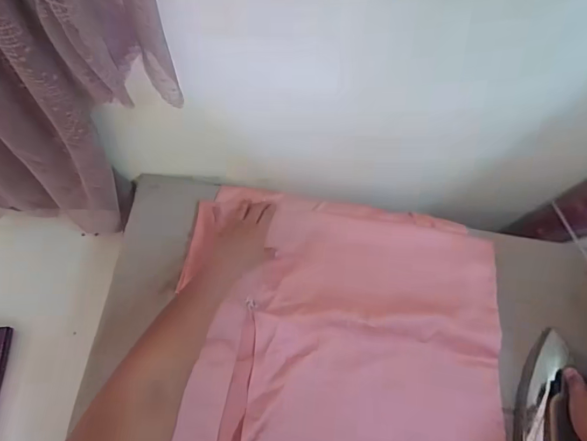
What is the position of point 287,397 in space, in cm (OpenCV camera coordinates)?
(-1.0, 24.5, 51.4)

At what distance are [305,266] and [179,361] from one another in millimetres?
298

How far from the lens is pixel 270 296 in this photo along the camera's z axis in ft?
1.887

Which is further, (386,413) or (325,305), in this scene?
(325,305)

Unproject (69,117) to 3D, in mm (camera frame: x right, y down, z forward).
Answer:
(-260, -117, 439)

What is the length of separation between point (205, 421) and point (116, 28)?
1.573 ft

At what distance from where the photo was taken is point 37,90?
0.403 m

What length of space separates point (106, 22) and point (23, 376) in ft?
1.911

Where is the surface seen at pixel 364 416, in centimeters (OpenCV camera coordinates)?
(9.3, 26.4, 50.6)

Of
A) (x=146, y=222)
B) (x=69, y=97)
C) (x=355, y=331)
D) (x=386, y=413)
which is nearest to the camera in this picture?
(x=69, y=97)

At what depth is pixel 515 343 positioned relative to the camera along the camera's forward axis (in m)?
0.610

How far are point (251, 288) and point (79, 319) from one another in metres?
0.359

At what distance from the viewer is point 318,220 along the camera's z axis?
65.5 cm

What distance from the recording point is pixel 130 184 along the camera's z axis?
685mm

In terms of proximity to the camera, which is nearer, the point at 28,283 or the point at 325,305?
the point at 325,305

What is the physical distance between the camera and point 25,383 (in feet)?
1.971

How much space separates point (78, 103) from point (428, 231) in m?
0.536

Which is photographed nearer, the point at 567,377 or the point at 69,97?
the point at 69,97

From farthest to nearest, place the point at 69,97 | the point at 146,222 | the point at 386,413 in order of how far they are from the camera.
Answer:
the point at 146,222
the point at 386,413
the point at 69,97

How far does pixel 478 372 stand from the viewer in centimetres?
55.0

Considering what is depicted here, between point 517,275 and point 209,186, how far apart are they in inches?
20.56

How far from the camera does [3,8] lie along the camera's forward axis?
0.328 m

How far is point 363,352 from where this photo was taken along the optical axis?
1.806 feet
